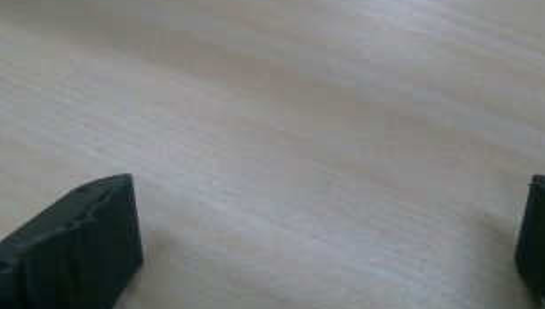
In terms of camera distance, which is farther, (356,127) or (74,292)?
(356,127)

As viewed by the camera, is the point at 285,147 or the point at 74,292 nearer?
the point at 74,292

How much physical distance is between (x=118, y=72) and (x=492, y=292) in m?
0.129

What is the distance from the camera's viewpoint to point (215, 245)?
0.342ft

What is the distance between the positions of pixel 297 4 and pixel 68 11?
8.4 centimetres

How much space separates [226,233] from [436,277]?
5.6 centimetres

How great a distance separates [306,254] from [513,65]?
0.094m

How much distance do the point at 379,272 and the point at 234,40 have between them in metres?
0.089

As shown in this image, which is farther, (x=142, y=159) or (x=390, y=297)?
(x=142, y=159)

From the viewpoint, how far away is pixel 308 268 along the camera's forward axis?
0.100m

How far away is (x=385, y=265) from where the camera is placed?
0.099 meters

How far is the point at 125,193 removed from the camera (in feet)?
0.266

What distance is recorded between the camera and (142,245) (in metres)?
0.104

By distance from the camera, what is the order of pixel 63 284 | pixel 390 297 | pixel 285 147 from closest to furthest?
pixel 63 284 < pixel 390 297 < pixel 285 147

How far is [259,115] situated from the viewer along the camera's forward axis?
12.2cm

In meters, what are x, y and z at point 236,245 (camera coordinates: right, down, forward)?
(-0.009, 0.024, 0.104)

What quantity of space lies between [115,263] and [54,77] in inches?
3.28

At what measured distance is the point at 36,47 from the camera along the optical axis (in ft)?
0.454

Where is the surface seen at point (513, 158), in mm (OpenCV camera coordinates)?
(71, 1, 111)

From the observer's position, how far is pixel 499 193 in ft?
0.348

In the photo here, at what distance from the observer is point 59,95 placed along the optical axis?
12.9cm

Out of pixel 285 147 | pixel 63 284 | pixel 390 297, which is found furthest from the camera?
pixel 285 147

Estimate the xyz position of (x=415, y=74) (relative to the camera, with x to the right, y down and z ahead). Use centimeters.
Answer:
(4.7, -2.7, 12.6)
